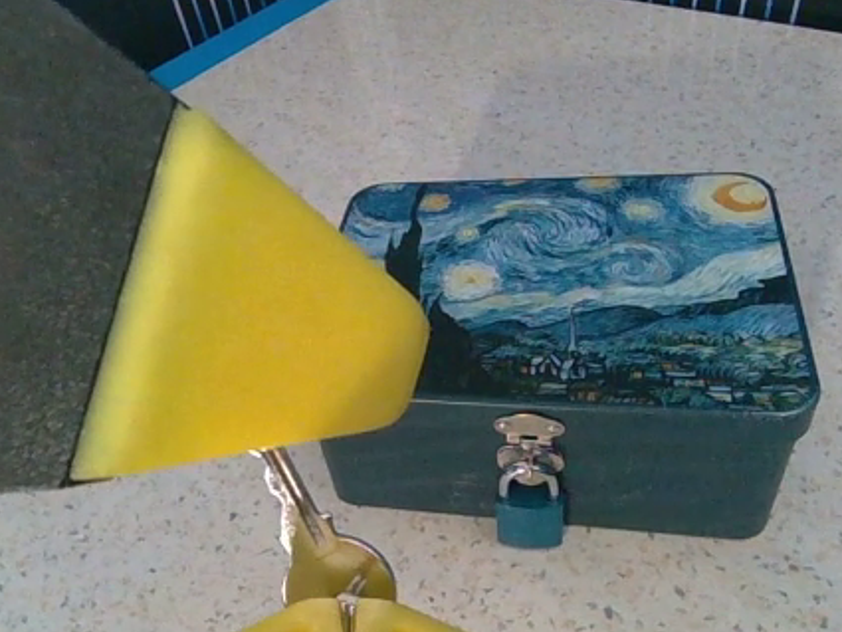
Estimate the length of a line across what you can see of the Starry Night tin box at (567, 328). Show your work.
Physical size ≈ 14.3 cm
Edges: (563, 180), (573, 524)
Apparent size = √((573 - 563)² + (524 - 180)²) = 344 px
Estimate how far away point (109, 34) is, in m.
0.688
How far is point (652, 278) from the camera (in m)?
0.281
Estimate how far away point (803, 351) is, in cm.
24.5
